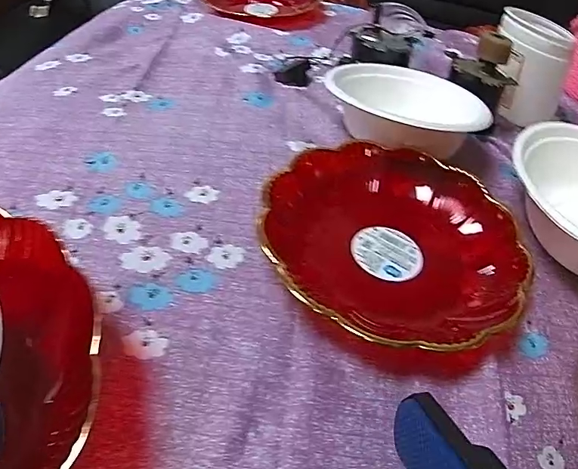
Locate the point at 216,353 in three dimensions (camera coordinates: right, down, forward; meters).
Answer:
(-0.034, 0.057, 0.215)

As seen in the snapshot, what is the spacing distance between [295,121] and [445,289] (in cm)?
19.2

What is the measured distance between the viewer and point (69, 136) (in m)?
0.332

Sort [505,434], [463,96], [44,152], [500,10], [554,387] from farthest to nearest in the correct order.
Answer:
[500,10]
[463,96]
[44,152]
[554,387]
[505,434]

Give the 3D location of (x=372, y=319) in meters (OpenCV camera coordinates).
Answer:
(0.044, 0.043, 0.236)

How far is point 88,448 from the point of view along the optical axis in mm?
170

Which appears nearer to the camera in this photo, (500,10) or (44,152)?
(44,152)

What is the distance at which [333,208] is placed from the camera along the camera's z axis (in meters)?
0.296

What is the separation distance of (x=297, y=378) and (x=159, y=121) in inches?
9.59

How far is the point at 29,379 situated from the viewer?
181 millimetres

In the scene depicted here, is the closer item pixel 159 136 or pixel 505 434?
pixel 505 434

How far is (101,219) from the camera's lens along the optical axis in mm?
272

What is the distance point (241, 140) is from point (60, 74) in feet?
0.731

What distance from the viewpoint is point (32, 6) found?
1.270 metres

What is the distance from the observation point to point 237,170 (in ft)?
1.048

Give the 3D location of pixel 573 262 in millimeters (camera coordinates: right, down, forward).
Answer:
(190, 15, 266)

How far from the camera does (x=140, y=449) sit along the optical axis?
17.5 centimetres

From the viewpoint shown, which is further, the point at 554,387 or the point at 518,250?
the point at 518,250

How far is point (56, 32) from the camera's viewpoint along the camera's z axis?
1241 millimetres

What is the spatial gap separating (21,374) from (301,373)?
0.133 meters

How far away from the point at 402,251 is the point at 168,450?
17.7cm

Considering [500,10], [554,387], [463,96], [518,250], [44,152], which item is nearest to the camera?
[554,387]

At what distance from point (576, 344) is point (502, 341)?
2.31 inches
